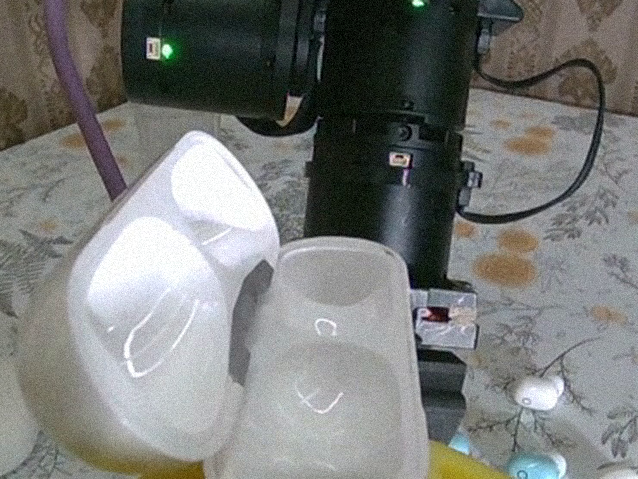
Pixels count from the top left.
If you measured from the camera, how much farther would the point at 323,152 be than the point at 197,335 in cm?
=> 18.0 centimetres
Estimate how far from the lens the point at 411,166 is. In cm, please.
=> 23.4 centimetres
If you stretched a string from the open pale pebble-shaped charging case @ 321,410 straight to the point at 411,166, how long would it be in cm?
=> 17.3 centimetres
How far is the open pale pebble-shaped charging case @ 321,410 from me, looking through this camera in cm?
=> 7.0 centimetres
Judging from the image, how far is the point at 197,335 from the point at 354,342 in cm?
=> 2.0 centimetres
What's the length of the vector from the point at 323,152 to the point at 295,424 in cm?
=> 18.7 centimetres
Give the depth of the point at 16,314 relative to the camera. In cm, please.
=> 39.2 centimetres
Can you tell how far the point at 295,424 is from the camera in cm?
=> 6.8 centimetres
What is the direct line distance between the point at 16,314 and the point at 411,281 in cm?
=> 26.4 centimetres
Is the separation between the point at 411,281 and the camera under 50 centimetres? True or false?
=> true
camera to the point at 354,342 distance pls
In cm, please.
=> 7.9 centimetres
